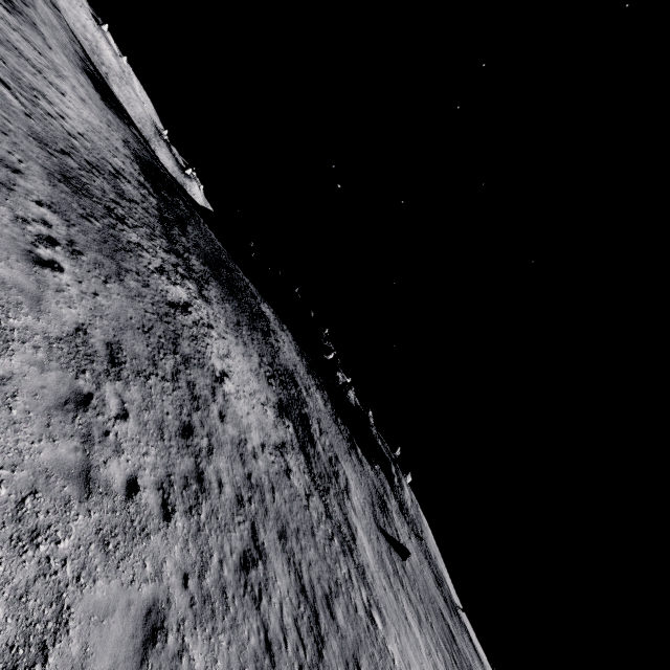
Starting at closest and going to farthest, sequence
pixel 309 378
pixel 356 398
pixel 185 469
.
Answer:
1. pixel 185 469
2. pixel 309 378
3. pixel 356 398

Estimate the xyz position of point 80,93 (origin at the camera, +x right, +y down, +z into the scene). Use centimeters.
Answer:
(-2167, -2052, 2848)

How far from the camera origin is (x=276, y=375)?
105 feet

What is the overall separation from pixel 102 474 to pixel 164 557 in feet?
6.40

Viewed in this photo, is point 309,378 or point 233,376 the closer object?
point 233,376

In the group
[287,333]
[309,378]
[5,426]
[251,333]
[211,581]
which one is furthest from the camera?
[287,333]

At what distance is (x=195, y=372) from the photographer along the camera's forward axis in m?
14.3

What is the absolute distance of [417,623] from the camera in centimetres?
2775

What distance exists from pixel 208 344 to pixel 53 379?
41.3 feet

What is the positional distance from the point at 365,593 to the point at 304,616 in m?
10.4

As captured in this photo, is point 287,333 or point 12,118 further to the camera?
point 287,333

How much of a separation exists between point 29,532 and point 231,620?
4.78 m

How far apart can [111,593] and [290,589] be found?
743 cm

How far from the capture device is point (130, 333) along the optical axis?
10.6 meters

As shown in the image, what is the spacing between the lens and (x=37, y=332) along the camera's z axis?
21.6ft

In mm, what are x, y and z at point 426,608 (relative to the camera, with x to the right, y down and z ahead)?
(9459, 28270, 34594)

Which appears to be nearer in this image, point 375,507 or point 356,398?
point 375,507

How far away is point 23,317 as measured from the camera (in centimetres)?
645

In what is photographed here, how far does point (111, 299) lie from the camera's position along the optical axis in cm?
1081

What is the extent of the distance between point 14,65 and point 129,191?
7892mm

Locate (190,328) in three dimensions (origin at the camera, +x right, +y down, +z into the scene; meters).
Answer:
(-7.48, -0.35, 17.28)

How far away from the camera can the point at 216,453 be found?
37.5 ft

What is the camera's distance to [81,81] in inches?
1331
